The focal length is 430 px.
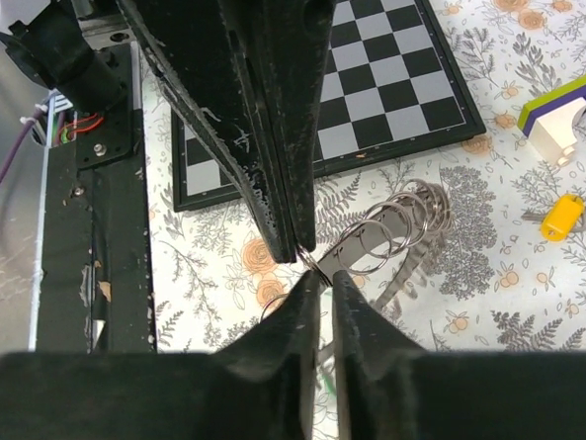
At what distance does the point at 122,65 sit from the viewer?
0.57 m

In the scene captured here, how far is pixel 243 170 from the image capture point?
121mm

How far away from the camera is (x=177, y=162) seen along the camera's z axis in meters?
0.47

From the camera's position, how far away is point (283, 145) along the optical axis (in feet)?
0.39

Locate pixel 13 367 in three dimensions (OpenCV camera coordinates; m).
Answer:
(-0.022, 0.012, 0.035)

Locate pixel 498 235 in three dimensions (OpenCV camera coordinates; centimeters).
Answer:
(18.5, 1.4, 36.9)

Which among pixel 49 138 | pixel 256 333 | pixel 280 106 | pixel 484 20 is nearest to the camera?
pixel 256 333

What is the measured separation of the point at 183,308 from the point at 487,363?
16.11 inches

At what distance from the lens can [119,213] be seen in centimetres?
48.3

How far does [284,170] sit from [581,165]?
372mm

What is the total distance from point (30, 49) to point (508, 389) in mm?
516

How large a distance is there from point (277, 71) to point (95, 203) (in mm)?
445

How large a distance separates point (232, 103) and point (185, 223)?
0.36 meters

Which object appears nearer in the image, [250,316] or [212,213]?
[250,316]

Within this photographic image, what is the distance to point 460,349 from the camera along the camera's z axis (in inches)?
13.30

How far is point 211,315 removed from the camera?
0.41m

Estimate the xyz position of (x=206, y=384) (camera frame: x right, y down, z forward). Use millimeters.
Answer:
(-7, 13, 34)

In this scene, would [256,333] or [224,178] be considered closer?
[256,333]

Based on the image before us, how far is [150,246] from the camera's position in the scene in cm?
45.7

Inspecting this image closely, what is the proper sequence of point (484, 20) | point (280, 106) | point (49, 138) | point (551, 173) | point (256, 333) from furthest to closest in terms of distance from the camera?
1. point (49, 138)
2. point (484, 20)
3. point (551, 173)
4. point (280, 106)
5. point (256, 333)

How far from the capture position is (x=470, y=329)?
0.34 meters

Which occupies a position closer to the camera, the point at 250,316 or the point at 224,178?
the point at 250,316

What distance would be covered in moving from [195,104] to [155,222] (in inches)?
14.99
